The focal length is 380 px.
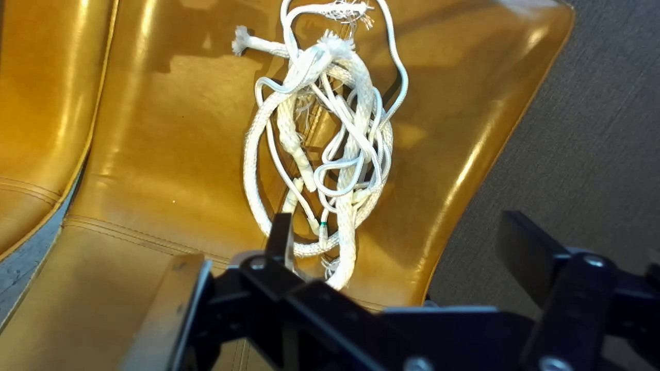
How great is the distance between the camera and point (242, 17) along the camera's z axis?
0.379 m

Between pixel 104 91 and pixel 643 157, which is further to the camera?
pixel 643 157

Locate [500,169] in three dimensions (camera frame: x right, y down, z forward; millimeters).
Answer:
(594, -59, 1314)

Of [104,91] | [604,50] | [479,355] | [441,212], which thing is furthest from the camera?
[604,50]

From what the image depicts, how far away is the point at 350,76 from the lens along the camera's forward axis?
0.393 meters

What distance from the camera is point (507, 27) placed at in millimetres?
408

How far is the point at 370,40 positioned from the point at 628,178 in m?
1.449

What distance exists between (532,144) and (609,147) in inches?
11.73

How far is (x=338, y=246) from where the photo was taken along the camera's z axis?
1.481ft

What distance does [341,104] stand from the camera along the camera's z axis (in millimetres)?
401

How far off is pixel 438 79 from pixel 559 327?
14.88 inches

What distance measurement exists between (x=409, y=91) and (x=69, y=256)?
0.379 metres

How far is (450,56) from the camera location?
0.414 meters

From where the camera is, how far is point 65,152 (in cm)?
38.4

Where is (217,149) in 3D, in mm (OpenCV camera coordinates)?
(-122, -40, 414)

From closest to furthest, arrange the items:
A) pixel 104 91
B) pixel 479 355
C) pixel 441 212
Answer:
1. pixel 479 355
2. pixel 104 91
3. pixel 441 212

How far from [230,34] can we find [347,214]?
0.225 m

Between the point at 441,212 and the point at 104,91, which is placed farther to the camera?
the point at 441,212

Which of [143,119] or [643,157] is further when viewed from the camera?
[643,157]

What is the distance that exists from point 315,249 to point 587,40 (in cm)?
127.5

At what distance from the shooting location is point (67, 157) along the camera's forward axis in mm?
385

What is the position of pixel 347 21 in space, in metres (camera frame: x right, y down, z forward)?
(0.019, -0.173, 0.397)

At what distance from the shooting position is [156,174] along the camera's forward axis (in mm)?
409
